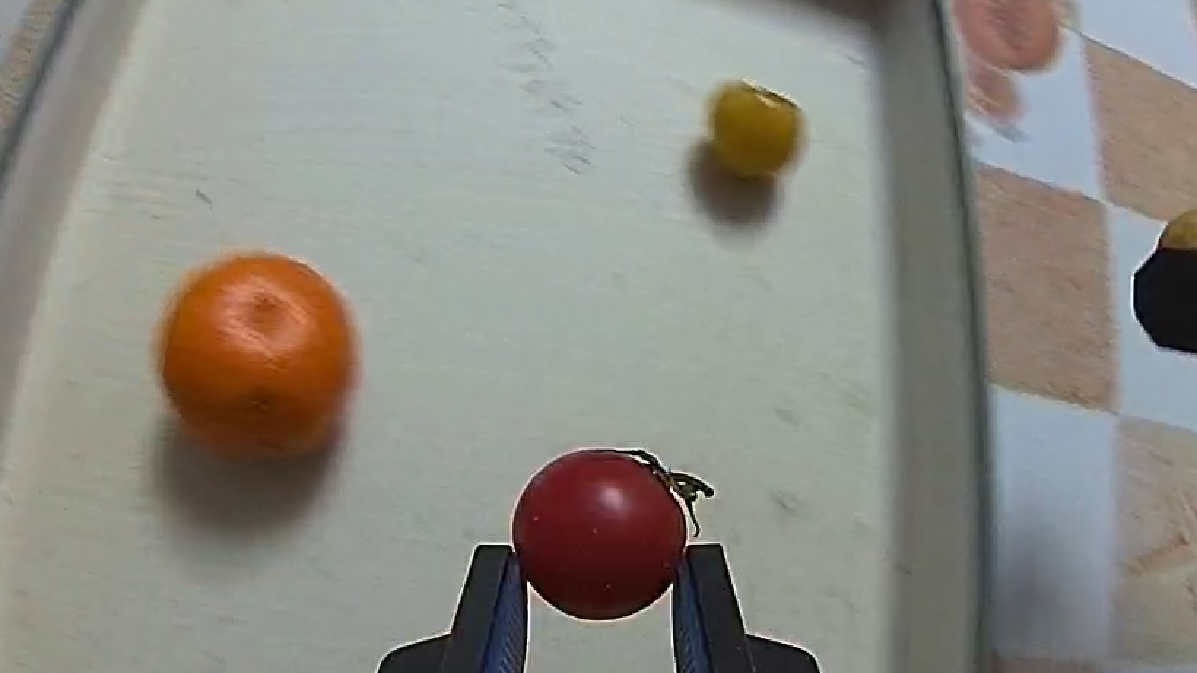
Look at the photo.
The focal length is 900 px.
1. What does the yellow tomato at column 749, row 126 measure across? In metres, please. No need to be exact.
0.02 m
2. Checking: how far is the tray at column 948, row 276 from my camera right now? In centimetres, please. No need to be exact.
19 cm
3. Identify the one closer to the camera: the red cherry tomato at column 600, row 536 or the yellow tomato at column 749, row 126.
the red cherry tomato
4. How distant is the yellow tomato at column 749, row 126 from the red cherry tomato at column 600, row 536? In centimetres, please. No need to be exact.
12 cm
